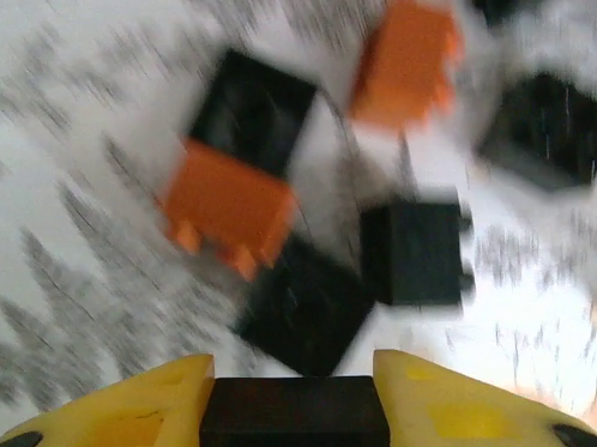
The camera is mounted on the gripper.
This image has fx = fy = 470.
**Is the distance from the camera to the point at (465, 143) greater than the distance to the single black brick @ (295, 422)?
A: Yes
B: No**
A

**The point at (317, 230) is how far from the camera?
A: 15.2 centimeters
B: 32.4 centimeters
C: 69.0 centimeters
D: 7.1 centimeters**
A

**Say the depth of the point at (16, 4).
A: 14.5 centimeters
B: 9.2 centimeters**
A

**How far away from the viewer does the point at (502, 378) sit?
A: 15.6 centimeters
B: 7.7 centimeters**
A

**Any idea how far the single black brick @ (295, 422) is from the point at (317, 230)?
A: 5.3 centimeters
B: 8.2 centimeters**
B

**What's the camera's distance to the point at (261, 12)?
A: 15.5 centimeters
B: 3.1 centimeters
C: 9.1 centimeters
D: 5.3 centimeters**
A

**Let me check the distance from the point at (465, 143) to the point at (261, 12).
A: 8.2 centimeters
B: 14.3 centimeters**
A

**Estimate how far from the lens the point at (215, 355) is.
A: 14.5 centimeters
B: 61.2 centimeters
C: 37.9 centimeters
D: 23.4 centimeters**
A

